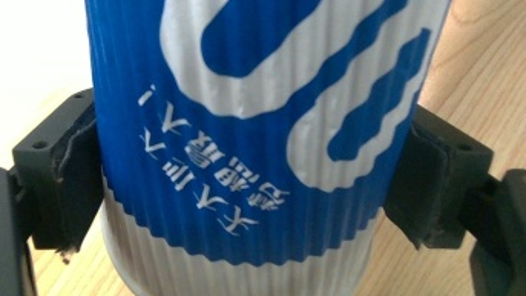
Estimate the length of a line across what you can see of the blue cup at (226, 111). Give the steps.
Actual span ≈ 6.3 cm
Edges: (97, 111), (413, 111)
Span in pixels = 413 - 97 = 316 px
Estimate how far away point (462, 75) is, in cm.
14.6
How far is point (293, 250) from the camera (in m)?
0.07
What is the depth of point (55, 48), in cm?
31.2
